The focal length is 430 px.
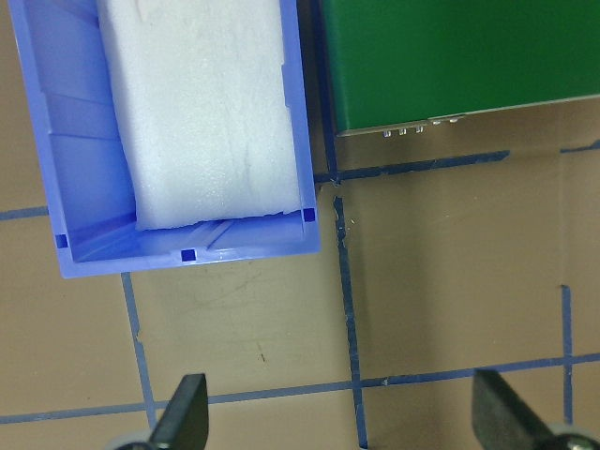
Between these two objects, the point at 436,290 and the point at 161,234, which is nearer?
the point at 161,234

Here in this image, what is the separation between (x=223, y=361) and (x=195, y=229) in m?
0.178

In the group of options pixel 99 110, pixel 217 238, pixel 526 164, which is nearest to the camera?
pixel 217 238

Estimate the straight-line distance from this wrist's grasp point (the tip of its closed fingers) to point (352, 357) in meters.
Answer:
0.348

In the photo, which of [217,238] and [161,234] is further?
[161,234]

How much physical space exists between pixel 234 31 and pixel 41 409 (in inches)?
18.63

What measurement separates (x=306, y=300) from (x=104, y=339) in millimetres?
232

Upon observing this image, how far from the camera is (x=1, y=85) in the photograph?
44.6cm

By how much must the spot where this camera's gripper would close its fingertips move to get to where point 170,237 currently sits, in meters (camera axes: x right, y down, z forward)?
(-0.127, -0.048, 0.217)

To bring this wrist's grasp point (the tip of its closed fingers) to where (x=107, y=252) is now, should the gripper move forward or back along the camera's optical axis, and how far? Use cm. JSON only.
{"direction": "forward", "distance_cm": 18.9}

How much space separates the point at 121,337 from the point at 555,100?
1.630ft

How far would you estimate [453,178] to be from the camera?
460mm

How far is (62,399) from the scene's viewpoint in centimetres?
50.4

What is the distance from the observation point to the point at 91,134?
370mm

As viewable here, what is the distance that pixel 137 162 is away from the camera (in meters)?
0.407

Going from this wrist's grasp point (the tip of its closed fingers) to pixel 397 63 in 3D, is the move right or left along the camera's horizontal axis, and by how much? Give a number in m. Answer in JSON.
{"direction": "right", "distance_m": 0.067}

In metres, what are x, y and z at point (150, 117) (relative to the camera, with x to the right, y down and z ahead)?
(-0.140, -0.101, 0.401)

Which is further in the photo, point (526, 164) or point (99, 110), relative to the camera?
point (526, 164)

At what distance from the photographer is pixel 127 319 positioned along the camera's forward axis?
48.7cm

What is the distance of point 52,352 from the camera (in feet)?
1.621

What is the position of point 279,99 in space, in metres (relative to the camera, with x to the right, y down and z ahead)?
(-0.021, -0.116, 0.396)

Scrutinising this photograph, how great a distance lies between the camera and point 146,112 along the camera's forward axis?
1.313ft

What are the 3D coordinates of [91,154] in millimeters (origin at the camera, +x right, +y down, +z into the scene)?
(-178, -61, 367)

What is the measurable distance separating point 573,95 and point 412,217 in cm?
18.1

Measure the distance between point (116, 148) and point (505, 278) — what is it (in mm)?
424

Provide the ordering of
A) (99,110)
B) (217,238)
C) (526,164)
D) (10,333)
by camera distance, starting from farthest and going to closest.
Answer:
(10,333) → (526,164) → (99,110) → (217,238)

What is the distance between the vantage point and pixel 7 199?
465mm
